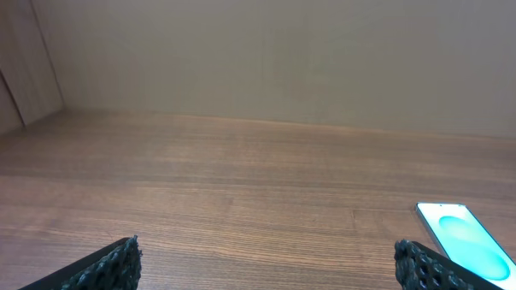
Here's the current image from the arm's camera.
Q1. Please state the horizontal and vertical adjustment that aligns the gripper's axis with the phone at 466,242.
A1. Right by 0.228 m, down by 0.164 m.

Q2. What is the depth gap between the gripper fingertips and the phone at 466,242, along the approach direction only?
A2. 0.175 m.

